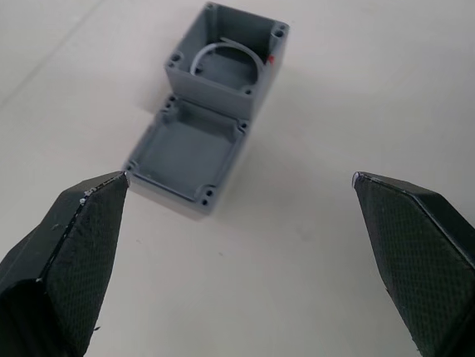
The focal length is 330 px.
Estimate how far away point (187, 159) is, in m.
0.253
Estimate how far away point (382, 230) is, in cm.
8.6
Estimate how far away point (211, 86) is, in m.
0.227
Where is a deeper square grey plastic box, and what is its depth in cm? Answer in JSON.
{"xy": [232, 92], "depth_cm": 22.4}
